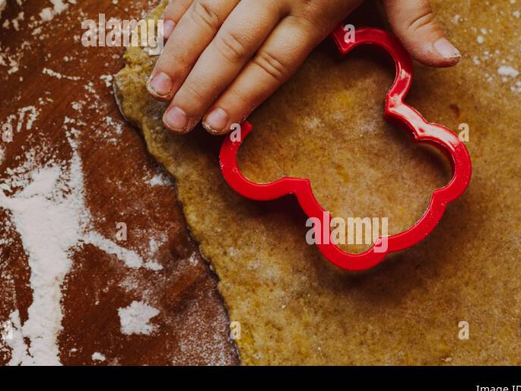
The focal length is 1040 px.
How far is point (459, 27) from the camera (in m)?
0.43
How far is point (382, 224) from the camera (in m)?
0.41
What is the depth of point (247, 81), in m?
0.42
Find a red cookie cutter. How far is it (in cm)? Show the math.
Position in the image: (390, 110)
Opposite edges: (254, 199), (422, 118)
Span in pixels = sqrt((422 - 254)**2 + (199 - 118)**2) = 187 px
True span ~ 7.3 cm
Depth = focal length * true span / span in pixels = 1040 * 7.3 / 187 = 40.6 cm
